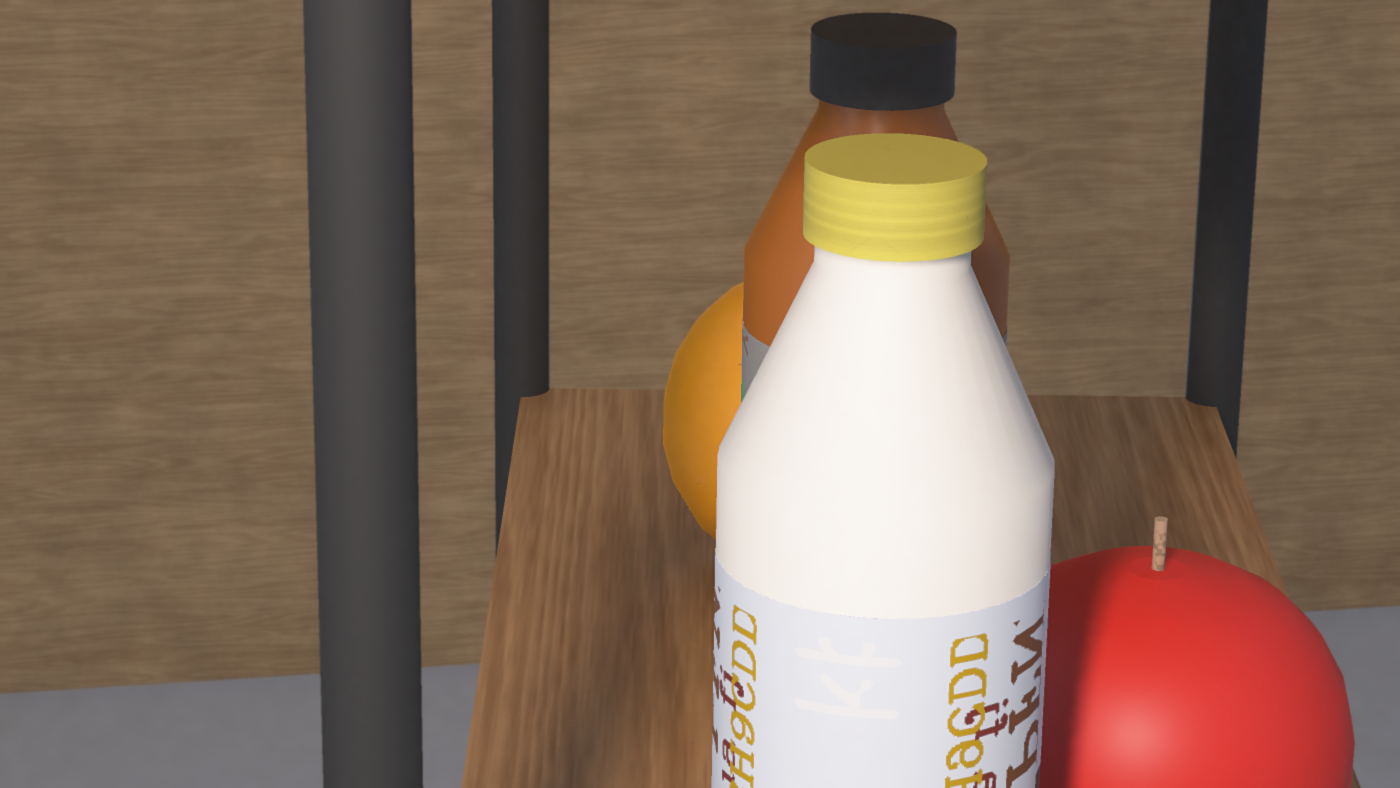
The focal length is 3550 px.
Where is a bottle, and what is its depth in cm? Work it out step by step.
Location: (884, 503)
Endpoints: (717, 458), (1054, 465)
Span in the image = √((1054 − 717)² + (465 − 458)²) = 337 px
Actual span ≈ 5.6 cm
Depth = focal length × actual span ÷ span in the image = 3550 × 5.6 ÷ 337 = 59.0 cm
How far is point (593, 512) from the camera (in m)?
0.899
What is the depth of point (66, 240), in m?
3.349
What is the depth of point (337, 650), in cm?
53.2
